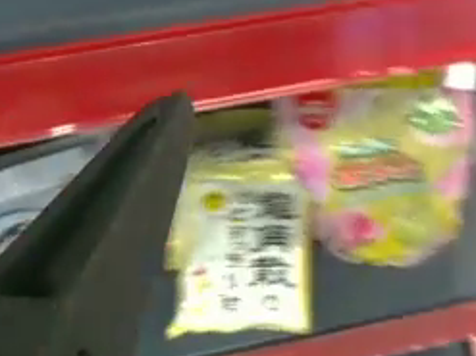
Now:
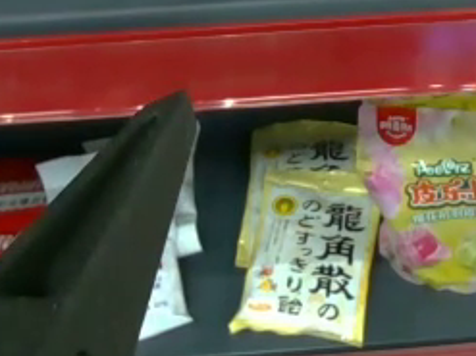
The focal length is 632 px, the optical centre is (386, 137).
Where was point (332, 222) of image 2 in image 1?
[264, 212]
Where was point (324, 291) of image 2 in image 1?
[263, 283]
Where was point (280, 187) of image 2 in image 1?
[205, 183]
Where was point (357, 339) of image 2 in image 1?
[305, 326]
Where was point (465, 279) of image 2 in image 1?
[402, 253]
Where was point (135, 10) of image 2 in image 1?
[9, 29]
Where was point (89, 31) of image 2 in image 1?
out of view
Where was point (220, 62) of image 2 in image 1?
[110, 75]
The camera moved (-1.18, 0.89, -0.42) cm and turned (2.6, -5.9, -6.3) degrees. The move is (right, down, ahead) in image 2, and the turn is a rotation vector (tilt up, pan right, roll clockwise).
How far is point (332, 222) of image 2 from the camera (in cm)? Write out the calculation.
Same point in image 1: (264, 212)
Lens distortion: small
Without the rotation = (264, 212) rotated by (-2.6, 5.9, 6.3) degrees = (321, 230)
Disparity in x = 321 - 332 = -11 px
Pixels from centre = 321 - 386 = -65 px
Depth = (focal length × move right - pixels from centre × move ahead) / disparity = (632 × (-1.18) - (-65) × (-0.42)) / (-11) = (-745.76 - 27.3) / (-11) = -773.06 / (-11) = 70.3 cm
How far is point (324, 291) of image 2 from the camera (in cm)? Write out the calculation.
Same point in image 1: (263, 283)
Lens distortion: small
Without the rotation = (263, 283) rotated by (-2.6, 5.9, 6.3) degrees = (312, 300)
Disparity in x = 312 - 324 = -12 px
Pixels from centre = 312 - 386 = -74 px
Depth = (focal length × move right - pixels from centre × move ahead) / disparity = (632 × (-1.18) - (-74) × (-0.42)) / (-12) = (-745.76 - 31.08) / (-12) = -776.84 / (-12) = 64.7 cm
